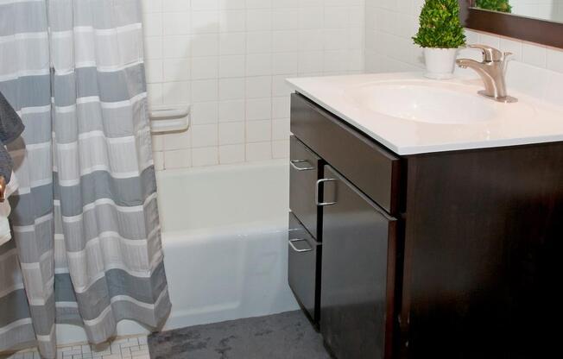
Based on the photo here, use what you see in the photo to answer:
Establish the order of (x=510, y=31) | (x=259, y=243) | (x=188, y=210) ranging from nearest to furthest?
(x=510, y=31) < (x=259, y=243) < (x=188, y=210)

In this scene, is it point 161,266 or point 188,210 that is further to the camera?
point 188,210

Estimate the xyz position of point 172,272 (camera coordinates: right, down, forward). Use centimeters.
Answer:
(-36, 31, 248)

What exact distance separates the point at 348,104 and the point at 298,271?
65 cm

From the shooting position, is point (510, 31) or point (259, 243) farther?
point (259, 243)

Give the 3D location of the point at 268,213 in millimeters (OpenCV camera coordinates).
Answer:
(-56, 143, 3111)

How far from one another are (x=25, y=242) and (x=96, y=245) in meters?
0.22

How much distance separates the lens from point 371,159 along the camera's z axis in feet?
5.68

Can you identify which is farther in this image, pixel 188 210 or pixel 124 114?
pixel 188 210

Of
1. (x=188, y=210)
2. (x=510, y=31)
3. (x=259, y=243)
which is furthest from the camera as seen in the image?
(x=188, y=210)

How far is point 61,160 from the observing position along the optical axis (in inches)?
85.4

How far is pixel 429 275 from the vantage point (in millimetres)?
1695

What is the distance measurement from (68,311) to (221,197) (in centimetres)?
86

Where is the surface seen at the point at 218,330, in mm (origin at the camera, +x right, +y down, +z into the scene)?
(-217, 515, 2537)

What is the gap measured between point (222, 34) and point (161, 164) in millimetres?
569

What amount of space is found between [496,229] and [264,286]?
1.08 m

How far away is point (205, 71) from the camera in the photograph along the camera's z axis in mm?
2941

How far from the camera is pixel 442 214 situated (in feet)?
5.44

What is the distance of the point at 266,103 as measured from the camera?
3062 mm

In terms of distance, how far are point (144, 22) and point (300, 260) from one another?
114 cm

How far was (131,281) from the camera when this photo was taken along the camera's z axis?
2.38 m

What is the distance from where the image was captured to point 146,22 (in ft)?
9.25

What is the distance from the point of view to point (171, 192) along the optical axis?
9.78 ft
